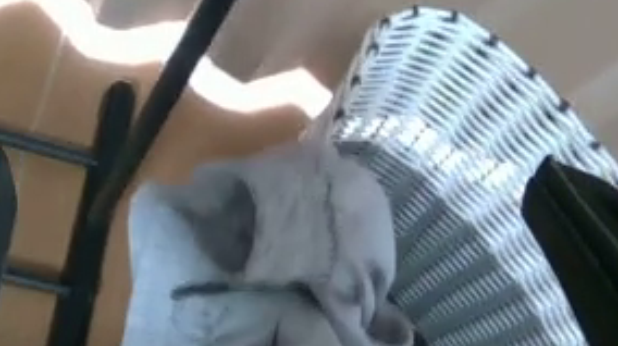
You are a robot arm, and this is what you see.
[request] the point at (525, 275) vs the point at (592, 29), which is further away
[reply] the point at (592, 29)
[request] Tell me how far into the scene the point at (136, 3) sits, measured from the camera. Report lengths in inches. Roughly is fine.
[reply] 35 inches
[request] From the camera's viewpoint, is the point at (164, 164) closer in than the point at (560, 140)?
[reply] nope
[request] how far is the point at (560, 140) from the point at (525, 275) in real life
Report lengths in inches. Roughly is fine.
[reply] 5 inches
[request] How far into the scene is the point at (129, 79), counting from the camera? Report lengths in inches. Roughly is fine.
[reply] 33 inches
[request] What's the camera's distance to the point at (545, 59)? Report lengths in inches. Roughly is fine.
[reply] 33 inches
